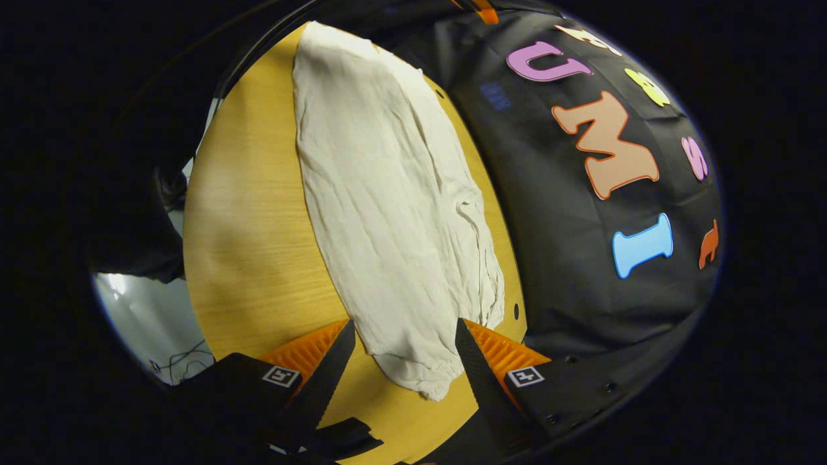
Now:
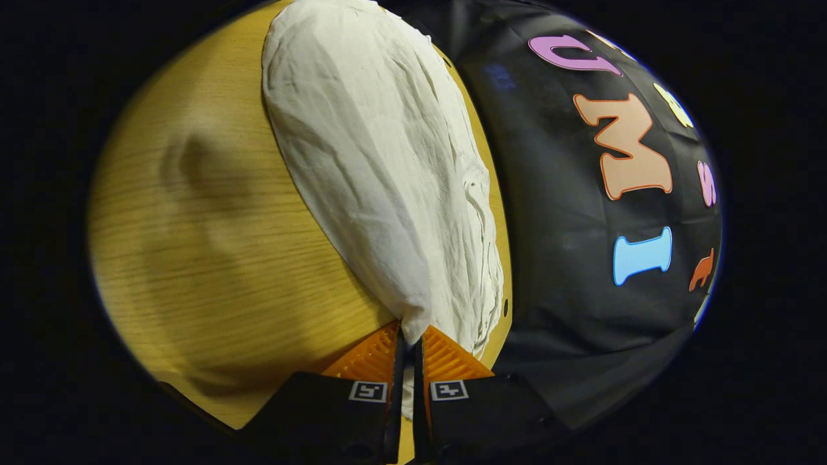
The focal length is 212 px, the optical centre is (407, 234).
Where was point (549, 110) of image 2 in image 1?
[533, 126]
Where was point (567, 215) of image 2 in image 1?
[562, 221]
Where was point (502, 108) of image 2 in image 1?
[492, 132]
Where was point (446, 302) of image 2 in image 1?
[444, 282]
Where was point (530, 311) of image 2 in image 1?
[542, 314]
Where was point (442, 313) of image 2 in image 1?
[441, 288]
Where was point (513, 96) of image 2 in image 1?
[500, 120]
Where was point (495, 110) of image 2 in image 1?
[487, 135]
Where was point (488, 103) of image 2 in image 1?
[480, 129]
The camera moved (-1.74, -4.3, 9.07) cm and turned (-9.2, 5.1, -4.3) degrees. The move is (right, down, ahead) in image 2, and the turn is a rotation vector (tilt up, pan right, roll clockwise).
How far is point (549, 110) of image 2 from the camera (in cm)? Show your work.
Same point in image 1: (533, 126)
Lens distortion: too large to triangulate
Depth ≈ 46.9 cm
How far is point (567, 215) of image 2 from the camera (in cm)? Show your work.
Same point in image 1: (562, 221)
Lens distortion: too large to triangulate
Depth ≈ 51.8 cm
